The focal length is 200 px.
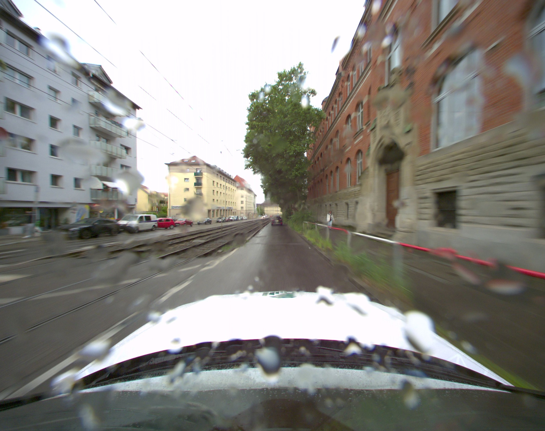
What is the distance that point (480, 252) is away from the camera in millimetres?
5570

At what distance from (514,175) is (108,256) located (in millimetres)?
13983

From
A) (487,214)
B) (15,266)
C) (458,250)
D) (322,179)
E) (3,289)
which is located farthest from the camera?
(322,179)

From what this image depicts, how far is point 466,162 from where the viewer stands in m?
6.05

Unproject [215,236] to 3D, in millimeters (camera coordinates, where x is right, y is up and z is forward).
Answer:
(-4942, -1769, 16530)

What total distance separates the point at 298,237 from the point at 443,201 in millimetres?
8680

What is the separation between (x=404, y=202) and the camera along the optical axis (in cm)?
877

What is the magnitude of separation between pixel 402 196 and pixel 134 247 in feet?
44.7

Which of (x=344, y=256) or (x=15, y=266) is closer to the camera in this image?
(x=344, y=256)

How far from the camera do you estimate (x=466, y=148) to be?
6037 mm

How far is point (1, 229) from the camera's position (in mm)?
15701

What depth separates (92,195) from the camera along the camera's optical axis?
2285 centimetres

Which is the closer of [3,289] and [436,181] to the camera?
[3,289]

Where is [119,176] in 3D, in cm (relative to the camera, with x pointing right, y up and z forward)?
(-1959, 468, 2543)

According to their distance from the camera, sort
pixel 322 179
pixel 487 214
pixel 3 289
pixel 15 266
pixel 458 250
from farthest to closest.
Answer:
1. pixel 322 179
2. pixel 15 266
3. pixel 458 250
4. pixel 487 214
5. pixel 3 289

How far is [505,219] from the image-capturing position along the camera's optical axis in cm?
499

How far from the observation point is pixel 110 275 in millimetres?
5486

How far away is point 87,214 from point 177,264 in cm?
2403

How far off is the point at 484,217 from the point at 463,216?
2.16 ft

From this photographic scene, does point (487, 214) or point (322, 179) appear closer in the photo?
point (487, 214)

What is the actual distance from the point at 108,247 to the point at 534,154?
1582 centimetres

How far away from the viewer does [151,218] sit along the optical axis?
2406 centimetres

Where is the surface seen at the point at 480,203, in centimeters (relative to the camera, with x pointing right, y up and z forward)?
(563, 28, 561)
